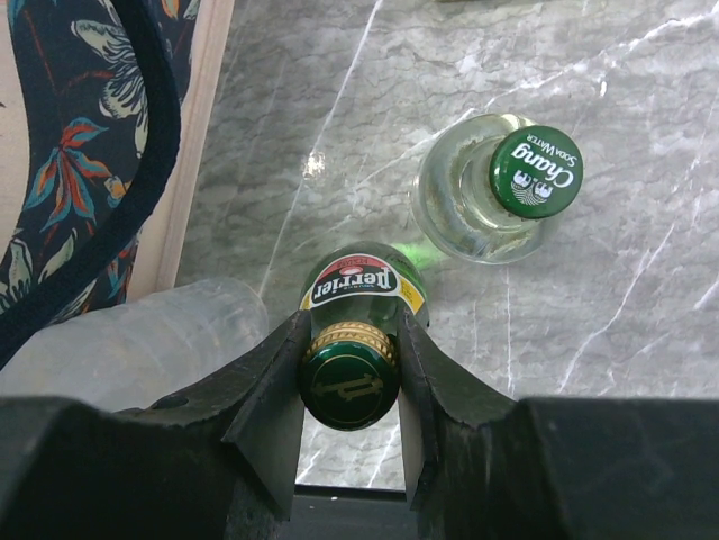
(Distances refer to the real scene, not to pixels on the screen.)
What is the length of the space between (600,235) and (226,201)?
25.2 centimetres

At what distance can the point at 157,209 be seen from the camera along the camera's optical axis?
0.30 meters

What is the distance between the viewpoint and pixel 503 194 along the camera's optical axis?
127mm

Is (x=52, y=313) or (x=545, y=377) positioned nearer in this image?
(x=52, y=313)

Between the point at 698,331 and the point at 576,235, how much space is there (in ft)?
0.34

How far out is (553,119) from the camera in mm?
284

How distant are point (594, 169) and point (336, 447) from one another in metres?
0.26

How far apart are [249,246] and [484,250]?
18.5 cm

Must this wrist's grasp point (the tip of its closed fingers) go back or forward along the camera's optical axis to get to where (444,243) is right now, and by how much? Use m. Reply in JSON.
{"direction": "forward", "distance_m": 0.035}

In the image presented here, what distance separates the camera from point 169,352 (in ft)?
0.58

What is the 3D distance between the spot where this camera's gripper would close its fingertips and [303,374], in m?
0.03

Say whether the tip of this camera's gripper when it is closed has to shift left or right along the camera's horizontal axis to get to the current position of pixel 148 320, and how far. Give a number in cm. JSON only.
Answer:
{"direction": "left", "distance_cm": 8.6}

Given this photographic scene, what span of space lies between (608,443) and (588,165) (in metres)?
0.29

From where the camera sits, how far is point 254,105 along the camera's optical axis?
0.30 m

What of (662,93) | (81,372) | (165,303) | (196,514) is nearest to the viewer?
(196,514)

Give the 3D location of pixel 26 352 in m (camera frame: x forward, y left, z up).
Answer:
(0.148, 0.116, -0.029)

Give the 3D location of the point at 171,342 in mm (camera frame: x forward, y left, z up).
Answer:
(182, 81, -31)

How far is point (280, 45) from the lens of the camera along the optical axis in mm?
291

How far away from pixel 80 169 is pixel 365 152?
6.52 inches

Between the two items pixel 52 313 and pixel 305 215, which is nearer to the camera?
pixel 52 313

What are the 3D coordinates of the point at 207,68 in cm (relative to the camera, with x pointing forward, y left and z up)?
(29.2, 10.7, 13.2)

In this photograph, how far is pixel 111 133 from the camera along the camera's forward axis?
203 mm

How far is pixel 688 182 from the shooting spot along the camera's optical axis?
0.28m

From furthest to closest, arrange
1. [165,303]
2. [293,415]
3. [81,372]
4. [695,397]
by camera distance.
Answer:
1. [695,397]
2. [165,303]
3. [81,372]
4. [293,415]

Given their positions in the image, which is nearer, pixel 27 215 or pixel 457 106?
pixel 27 215

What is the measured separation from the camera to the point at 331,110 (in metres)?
0.29

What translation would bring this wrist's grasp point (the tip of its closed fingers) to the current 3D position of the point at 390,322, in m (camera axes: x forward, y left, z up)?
(0.004, -0.013, 0.000)
